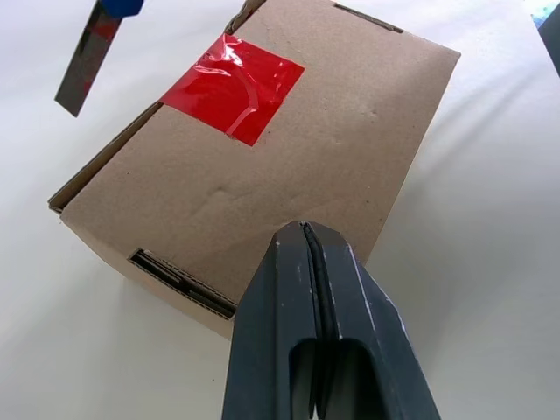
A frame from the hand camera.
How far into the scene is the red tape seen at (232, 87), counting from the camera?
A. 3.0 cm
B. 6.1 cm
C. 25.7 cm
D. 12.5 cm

D

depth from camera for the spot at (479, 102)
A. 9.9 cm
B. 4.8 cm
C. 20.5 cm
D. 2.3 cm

C

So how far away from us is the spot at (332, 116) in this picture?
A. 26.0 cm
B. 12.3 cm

B

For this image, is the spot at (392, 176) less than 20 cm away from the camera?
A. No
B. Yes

B

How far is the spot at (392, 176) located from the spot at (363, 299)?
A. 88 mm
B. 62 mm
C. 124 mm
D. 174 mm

B

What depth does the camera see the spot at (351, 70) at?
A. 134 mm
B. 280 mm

A

